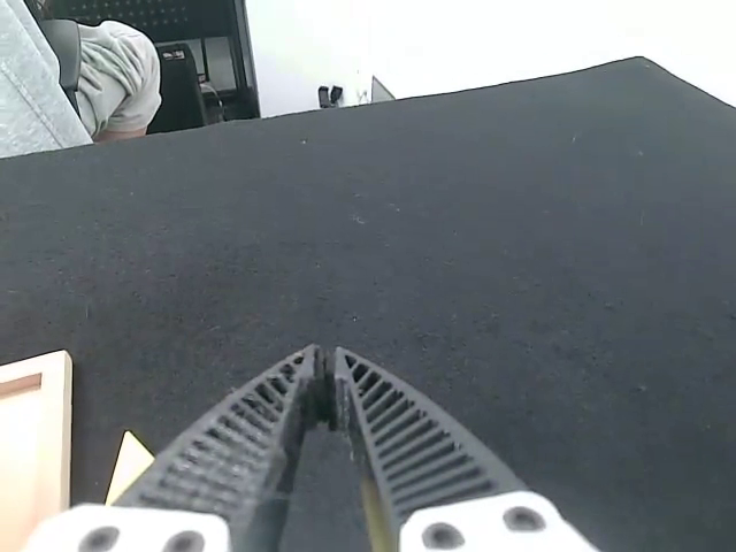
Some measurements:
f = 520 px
I want the depth gap: how far behind the spot at (582, 475) is the spot at (595, 116)?
Behind the spot at (582, 475), at a greater camera distance, sits the spot at (595, 116), by 16.8 cm.
Give the 3D distance separating the spot at (423, 32) and the spot at (521, 435).
The spot at (423, 32) and the spot at (521, 435) are 70.0 cm apart.
At what distance from the camera does the spot at (51, 457) appear?
Along the camera's viewing axis, the spot at (51, 457) is 20.3 cm out.
What's the as-the-crow-flies distance from the spot at (595, 116) to the spot at (582, 475)?
The 3D distance between the spot at (595, 116) and the spot at (582, 475) comes to 25.9 cm.
From the camera's point of view, how much farther is the spot at (423, 32) than the spot at (521, 435)?
The spot at (423, 32) sits deeper in the scene than the spot at (521, 435), by 56.5 cm.
what's the real distance the spot at (401, 121) to the spot at (51, 457)
Taking depth into account, the spot at (401, 121) and the spot at (51, 457) are 28.8 cm apart.
Of the spot at (680, 452) and the spot at (401, 121), which is a longer way from the camera?
As for the spot at (680, 452) and the spot at (401, 121), the farther away is the spot at (401, 121).
